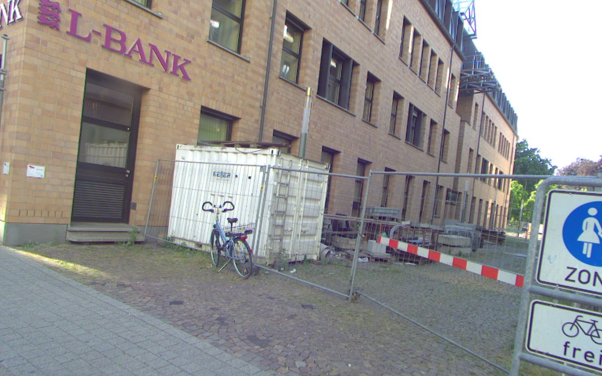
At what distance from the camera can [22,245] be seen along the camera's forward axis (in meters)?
7.71

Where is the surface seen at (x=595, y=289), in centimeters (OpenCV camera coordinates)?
(173, 58, 235)

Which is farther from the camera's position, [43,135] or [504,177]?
[504,177]

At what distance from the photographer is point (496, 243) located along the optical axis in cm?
2652

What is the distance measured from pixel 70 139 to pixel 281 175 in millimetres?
4351

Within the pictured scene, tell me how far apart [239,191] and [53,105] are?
393 centimetres

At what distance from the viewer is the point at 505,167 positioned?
48375 millimetres

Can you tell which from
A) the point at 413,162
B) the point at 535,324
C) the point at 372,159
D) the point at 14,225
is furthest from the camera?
the point at 413,162

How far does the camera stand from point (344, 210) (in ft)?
57.7

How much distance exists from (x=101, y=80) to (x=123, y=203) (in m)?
2.71

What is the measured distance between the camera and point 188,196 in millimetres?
9549

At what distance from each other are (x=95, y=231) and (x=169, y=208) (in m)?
1.88

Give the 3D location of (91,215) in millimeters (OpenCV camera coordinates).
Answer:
(-4694, 606, 9171)

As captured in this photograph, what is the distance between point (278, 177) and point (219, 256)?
1.97 metres

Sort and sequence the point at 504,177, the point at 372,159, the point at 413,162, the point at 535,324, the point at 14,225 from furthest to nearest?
1. the point at 504,177
2. the point at 413,162
3. the point at 372,159
4. the point at 14,225
5. the point at 535,324

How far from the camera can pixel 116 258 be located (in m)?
7.64

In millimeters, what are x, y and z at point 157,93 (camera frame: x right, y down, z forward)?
(-3421, -2157, 9895)

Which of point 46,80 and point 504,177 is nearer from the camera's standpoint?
point 46,80

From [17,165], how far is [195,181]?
11.0 feet

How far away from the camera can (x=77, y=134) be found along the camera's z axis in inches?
334

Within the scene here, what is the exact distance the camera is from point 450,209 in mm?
32061

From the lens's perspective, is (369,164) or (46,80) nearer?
(46,80)

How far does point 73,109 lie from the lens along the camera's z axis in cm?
840
